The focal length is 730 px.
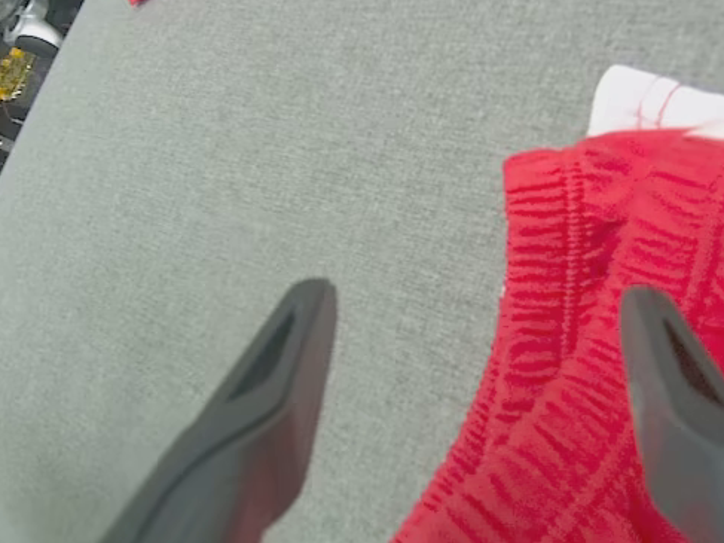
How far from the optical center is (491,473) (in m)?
0.145

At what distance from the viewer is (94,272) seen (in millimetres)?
343

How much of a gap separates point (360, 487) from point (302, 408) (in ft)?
0.400

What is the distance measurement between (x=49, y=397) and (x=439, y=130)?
220mm

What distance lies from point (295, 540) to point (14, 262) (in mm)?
262

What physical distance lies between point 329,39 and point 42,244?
19.8 cm

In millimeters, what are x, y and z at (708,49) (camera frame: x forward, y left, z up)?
(169, -85, 55)

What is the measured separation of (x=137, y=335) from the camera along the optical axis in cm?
30.4

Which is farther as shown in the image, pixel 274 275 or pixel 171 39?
pixel 171 39

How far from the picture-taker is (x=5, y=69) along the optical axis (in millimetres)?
1198

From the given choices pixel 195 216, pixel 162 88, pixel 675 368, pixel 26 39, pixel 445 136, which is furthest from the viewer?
pixel 26 39

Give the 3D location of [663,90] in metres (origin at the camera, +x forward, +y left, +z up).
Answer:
(0.170, -0.074, 0.045)

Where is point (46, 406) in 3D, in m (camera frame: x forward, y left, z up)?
(0.341, 0.135, -0.058)

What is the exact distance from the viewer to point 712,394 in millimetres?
78

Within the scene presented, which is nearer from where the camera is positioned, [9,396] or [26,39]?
[9,396]

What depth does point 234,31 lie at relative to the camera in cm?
32.4

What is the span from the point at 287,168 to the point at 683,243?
6.34 inches

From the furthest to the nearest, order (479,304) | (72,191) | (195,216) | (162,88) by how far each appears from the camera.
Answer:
(72,191) > (162,88) > (195,216) > (479,304)

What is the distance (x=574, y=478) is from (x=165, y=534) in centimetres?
8.9

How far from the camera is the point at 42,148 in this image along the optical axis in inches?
17.13

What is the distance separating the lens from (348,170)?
24.4 cm

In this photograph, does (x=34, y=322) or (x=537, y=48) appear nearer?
(x=537, y=48)

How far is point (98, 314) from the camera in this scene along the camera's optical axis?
0.329 metres
